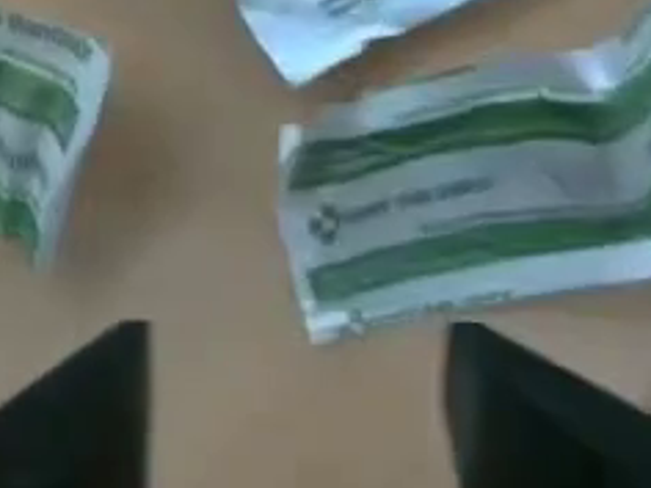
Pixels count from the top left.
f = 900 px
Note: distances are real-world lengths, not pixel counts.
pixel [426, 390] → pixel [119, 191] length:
5.7cm.
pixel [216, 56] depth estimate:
11.9cm.
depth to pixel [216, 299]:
13.5cm.
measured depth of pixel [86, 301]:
13.3cm.
